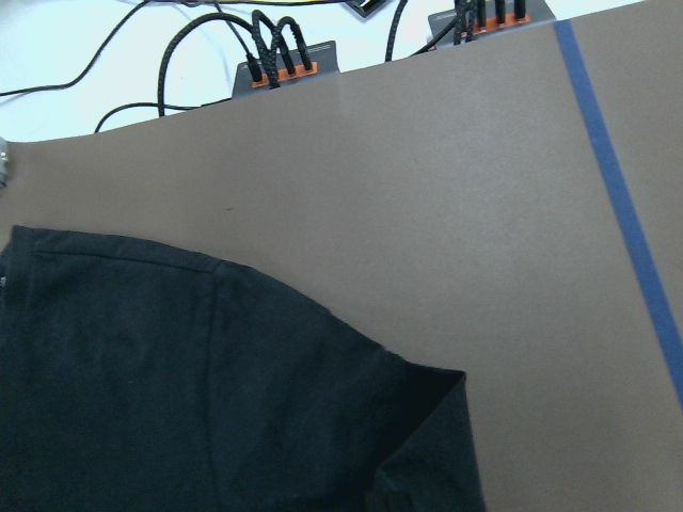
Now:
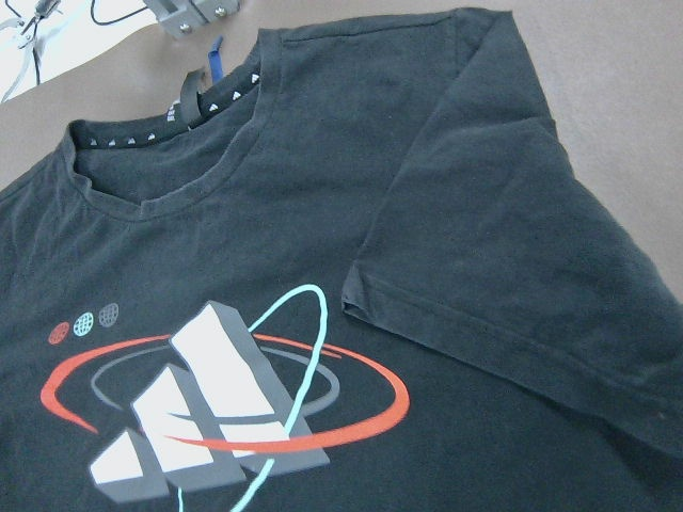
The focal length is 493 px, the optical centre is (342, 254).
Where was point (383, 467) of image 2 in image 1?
out of view
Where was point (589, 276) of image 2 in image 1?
out of view
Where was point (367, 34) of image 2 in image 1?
[128, 262]
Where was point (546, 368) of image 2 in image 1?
out of view
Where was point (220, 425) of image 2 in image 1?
out of view
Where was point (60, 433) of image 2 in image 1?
out of view
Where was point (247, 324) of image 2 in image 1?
out of view
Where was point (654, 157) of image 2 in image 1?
hidden
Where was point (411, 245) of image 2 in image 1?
out of view
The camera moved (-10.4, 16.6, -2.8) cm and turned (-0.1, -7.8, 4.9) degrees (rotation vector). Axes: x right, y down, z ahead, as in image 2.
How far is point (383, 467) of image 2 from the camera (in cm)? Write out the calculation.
Same point in image 1: out of view, so can't triangulate
Depth by eye ≈ 25.7 cm
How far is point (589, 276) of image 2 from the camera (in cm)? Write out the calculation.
Same point in image 1: out of view, so can't triangulate
Depth by eye ≈ 22.5 cm
